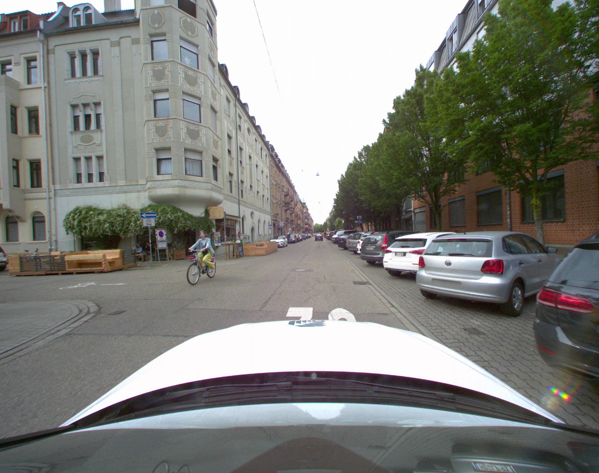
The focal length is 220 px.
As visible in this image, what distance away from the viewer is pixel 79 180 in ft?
52.7

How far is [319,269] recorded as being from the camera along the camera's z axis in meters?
9.75

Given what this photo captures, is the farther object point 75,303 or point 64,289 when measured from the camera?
point 64,289

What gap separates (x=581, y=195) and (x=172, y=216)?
2108 cm

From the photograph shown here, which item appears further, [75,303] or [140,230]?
[140,230]

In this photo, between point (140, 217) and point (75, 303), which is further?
point (140, 217)

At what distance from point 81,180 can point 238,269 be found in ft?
47.5

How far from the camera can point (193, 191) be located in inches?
581

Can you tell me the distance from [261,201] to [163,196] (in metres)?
18.2

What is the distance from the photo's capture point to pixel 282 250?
22281mm

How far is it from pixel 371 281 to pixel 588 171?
11.4 m

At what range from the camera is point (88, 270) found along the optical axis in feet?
36.4

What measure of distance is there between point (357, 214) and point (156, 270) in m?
31.1

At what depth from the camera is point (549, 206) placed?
462 inches

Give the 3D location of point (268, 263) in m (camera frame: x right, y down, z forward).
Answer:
(-1.87, 1.49, 11.93)

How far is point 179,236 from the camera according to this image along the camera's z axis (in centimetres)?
1527

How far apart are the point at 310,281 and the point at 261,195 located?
26550mm

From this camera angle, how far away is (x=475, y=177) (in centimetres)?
1685

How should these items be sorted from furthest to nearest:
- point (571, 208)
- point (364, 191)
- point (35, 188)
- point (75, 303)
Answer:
point (364, 191)
point (35, 188)
point (571, 208)
point (75, 303)

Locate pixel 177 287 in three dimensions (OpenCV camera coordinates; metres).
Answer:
(-3.81, 1.54, 6.75)

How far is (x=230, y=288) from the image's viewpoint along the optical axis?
649 cm

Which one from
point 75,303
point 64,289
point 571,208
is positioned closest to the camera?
point 75,303

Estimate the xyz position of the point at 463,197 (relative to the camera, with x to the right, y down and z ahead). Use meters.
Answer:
(13.07, -3.07, 18.27)
